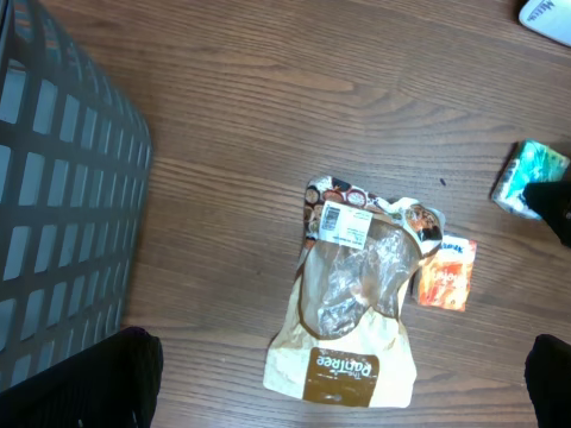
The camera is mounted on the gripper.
Aligning the claw with the grey slatted basket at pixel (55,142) in the gripper's frame takes 15 centimeters left and 2 centimeters up.
Along the tool axis, the tan bread bag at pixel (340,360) sits beyond the tool tip by 20 centimeters.
The end-effector-frame vertical offset from the gripper line to the tan bread bag comes out to 22 centimeters down.
Projected onto the approach axis, the distance from the fingertips to the grey slatted basket comes to 13 centimeters.
The camera sees the white barcode label at pixel (345,221) at a depth of 38 centimeters.
